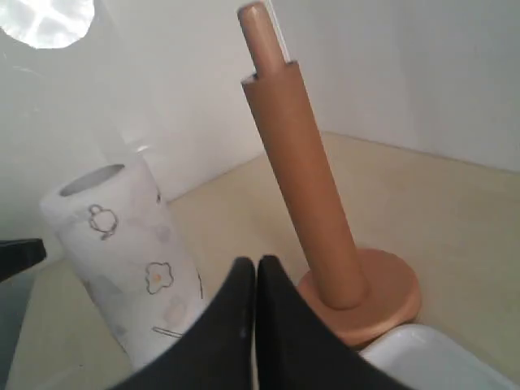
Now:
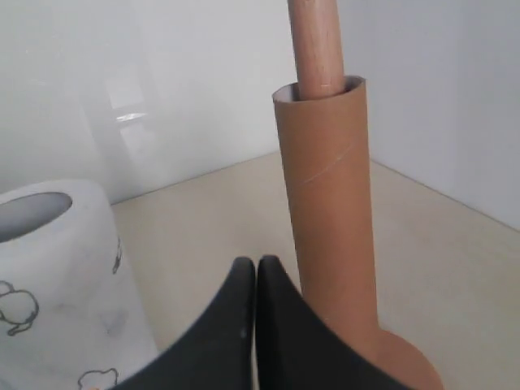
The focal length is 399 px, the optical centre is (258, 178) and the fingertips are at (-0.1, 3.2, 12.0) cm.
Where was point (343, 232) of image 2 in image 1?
[304, 161]
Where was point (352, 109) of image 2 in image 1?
[291, 78]
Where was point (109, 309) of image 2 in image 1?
[158, 224]
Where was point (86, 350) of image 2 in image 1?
[148, 249]
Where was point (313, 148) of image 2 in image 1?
[272, 109]
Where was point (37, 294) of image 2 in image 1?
[115, 211]
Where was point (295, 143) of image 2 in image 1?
[261, 108]
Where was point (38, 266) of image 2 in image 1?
[113, 195]
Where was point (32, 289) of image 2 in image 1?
[112, 209]
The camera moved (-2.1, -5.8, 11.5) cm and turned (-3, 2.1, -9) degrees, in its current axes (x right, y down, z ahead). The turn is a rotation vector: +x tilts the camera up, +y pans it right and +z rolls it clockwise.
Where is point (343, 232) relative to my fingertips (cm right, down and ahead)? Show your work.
In image 1: (304, 161)
Lens distortion: small
Without the rotation = (304, 161) rotated by (3, -2.1, 9) degrees = (293, 146)
Parallax in y = 146 − 232 = -86 px
Pixels from centre = 146 − 178 = -32 px
Depth = (focal length × move down − pixels from centre × move ahead) ÷ parallax = (399 × (-5.8) − (-32) × 11.5) ÷ (-86) = (-2314.2 − (-368)) ÷ (-86) = -1946.2 ÷ (-86) = 22.6 cm
Right of the camera = (x − centre x) × depth ÷ focal length = (343 − 258) × 22.6 ÷ 399 = 4.8 cm
Down from the camera = (y − centre y) × depth ÷ focal length = (232 − 178) × 22.6 ÷ 399 = 3.1 cm
From the fingertips = (right, down, depth) − fingertips = (4.8, 3.1, 22.6) − (-0.1, 3.2, 12.0) = (4.9, -0.1, 10.6) cm
Between the fingers? no
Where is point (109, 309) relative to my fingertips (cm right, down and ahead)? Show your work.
In image 1: (158, 224)
Lens distortion: small
Without the rotation = (158, 224) rotated by (3, -2.1, 9) degrees = (138, 186)
Parallax in y = 186 − 309 = -123 px
Pixels from centre = 186 − 178 = 8 px
Depth = (focal length × move down − pixels from centre × move ahead) ÷ parallax = (399 × (-5.8) − 8 × 11.5) ÷ (-123) = (-2314.2 − 92) ÷ (-123) = -2406.2 ÷ (-123) = 19.6 cm
Right of the camera = (x − centre x) × depth ÷ focal length = (109 − 258) × 19.6 ÷ 399 = -7.3 cm
Down from the camera = (y − centre y) × depth ÷ focal length = (309 − 178) × 19.6 ÷ 399 = 6.4 cm
From the fingertips = (right, down, depth) − fingertips = (-7.3, 6.4, 19.6) − (-0.1, 3.2, 12.0) = (-7.2, 3.2, 7.6) cm
Between the fingers? no
